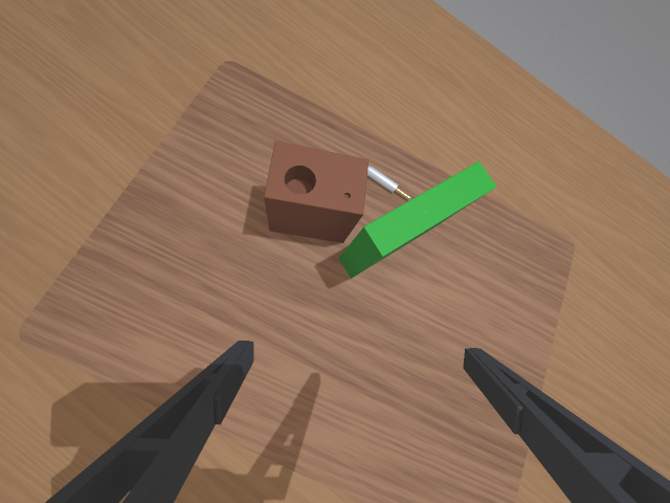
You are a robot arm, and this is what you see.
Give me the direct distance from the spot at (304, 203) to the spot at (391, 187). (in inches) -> Roughly 5.0 inches
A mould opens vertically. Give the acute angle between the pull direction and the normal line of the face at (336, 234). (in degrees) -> Roughly 90 deg
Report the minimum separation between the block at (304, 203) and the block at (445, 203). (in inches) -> Roughly 0.4 inches
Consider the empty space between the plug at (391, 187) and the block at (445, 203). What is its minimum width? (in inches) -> Roughly 0.6 inches
